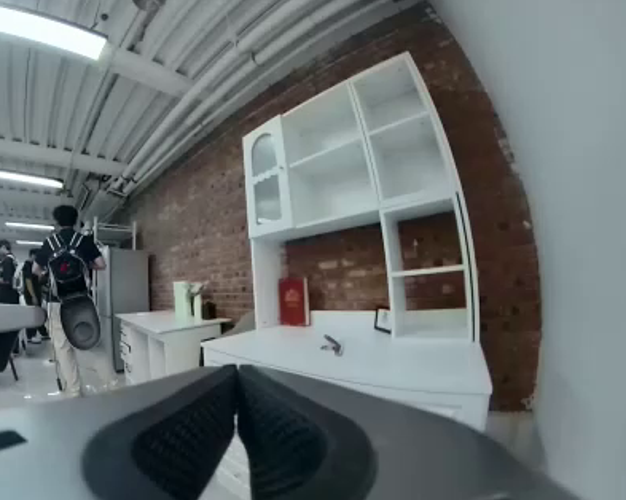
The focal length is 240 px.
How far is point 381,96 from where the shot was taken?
3.806 feet

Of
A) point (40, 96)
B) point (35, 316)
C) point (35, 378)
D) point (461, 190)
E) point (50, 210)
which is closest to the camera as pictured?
point (35, 316)

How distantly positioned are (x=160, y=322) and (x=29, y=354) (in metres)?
2.879

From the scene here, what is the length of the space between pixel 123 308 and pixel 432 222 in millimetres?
2953

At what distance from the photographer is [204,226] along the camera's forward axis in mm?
2038

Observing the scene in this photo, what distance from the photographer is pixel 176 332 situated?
4.413ft

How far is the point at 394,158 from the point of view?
46.99 inches

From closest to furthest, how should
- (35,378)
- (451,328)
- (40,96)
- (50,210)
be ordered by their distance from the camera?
(451,328) → (40,96) → (35,378) → (50,210)

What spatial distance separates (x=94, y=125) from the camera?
6.032 feet

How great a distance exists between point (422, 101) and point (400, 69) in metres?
0.251

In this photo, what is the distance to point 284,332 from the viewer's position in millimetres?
1210

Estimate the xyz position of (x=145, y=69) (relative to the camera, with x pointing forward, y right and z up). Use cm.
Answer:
(135.3, -126.9, 153.1)

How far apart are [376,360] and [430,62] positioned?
1.533 meters

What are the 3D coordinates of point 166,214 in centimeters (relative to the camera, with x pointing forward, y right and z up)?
(242.7, -169.5, 43.1)

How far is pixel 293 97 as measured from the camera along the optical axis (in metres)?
1.628

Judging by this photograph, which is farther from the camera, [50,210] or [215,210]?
[50,210]

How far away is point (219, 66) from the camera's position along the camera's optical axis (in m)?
1.383

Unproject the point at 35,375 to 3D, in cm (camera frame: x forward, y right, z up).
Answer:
(132.8, -293.2, -149.0)

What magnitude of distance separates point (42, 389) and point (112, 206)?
3184 mm

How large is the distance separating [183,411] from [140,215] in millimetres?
3710

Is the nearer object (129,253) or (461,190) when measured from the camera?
(461,190)

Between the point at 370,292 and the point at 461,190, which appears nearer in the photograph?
the point at 461,190

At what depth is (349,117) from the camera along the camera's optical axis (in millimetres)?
1283
